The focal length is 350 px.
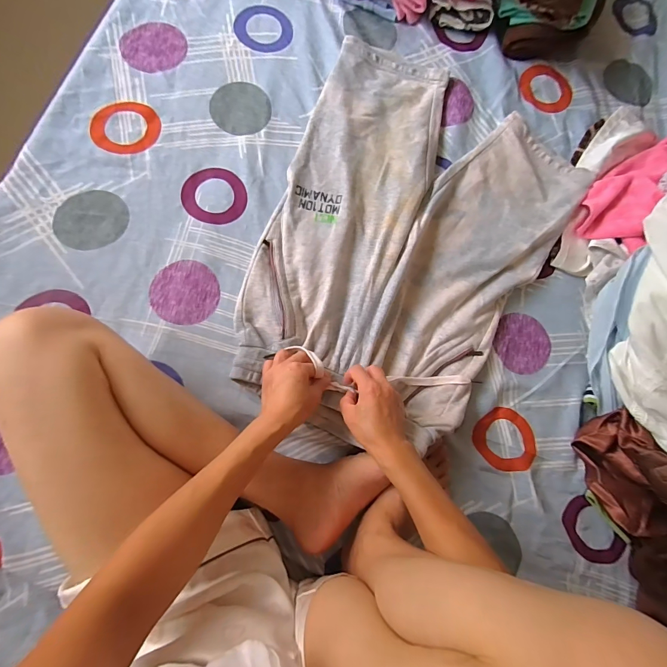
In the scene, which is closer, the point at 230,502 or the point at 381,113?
the point at 230,502

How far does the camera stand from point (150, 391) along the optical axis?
1.236 ft

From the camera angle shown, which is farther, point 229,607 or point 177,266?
point 177,266

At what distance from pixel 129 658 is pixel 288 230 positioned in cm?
47.2

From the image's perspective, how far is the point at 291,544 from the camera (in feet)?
1.475

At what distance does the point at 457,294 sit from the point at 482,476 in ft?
0.856

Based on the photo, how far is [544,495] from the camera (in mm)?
490

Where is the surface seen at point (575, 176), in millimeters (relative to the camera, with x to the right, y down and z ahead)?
(386, -251, 561)

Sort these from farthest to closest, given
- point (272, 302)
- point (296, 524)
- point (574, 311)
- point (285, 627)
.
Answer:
point (574, 311)
point (272, 302)
point (296, 524)
point (285, 627)

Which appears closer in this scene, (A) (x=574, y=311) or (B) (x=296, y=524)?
(B) (x=296, y=524)

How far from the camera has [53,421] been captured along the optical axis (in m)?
0.321

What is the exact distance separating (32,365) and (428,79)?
666 millimetres

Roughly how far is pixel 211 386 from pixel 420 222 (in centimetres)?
37.9

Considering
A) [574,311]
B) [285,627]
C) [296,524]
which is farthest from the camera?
[574,311]

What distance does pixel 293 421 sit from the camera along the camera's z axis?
395 millimetres

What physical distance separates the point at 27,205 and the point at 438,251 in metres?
0.591

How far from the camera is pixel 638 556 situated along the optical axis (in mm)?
460

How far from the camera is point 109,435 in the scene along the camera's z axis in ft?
1.128

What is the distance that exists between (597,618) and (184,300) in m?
0.497

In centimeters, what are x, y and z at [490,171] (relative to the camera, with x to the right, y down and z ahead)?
(25.2, -26.0, 56.4)

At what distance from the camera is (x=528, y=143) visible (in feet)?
1.865

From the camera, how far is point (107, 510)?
340mm

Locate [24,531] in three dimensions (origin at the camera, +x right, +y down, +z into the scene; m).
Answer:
(-0.365, 0.233, 0.415)
